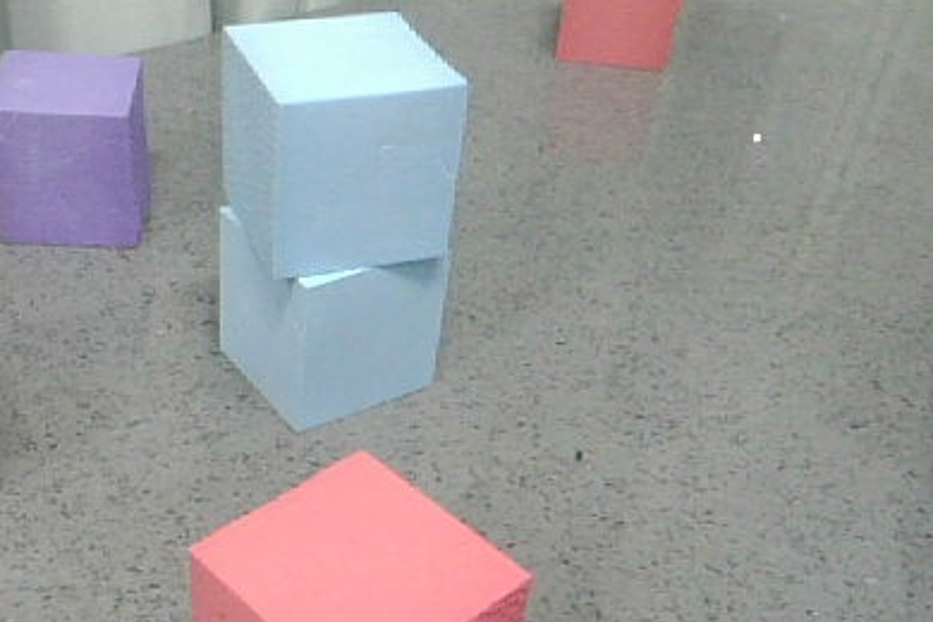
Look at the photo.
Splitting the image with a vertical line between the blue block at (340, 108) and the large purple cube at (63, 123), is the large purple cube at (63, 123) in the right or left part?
left

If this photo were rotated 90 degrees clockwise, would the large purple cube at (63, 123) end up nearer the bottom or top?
top

